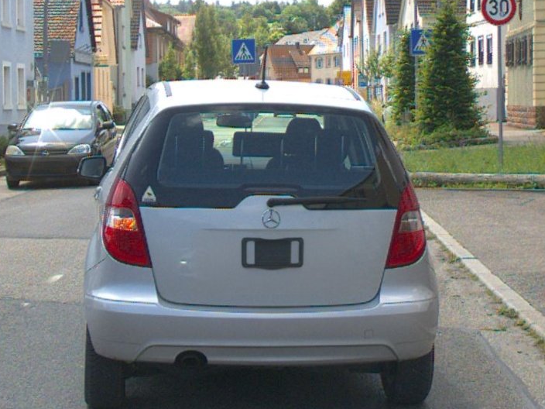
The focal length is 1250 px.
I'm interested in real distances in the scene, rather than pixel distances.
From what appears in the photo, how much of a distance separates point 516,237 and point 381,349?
25.8ft

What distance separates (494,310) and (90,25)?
47092mm

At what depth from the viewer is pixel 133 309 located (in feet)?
19.1

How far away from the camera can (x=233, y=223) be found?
5.84 meters

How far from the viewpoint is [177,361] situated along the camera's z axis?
574 centimetres

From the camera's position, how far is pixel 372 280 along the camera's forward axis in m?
5.94

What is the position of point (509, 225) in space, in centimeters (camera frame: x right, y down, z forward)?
(275, 22, 1459)

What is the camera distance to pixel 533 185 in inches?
760

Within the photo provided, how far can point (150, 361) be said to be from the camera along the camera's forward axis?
579cm

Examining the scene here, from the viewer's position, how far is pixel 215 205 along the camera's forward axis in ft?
19.1

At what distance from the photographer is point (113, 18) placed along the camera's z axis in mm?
64134

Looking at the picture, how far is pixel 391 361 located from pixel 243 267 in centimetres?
86

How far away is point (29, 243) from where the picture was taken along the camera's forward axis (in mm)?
12985

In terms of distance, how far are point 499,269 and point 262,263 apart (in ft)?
18.9

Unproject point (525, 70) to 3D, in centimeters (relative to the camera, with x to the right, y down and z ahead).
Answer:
(935, -469, 4586)

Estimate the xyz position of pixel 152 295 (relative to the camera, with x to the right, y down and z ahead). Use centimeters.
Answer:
(-55, 39, 577)
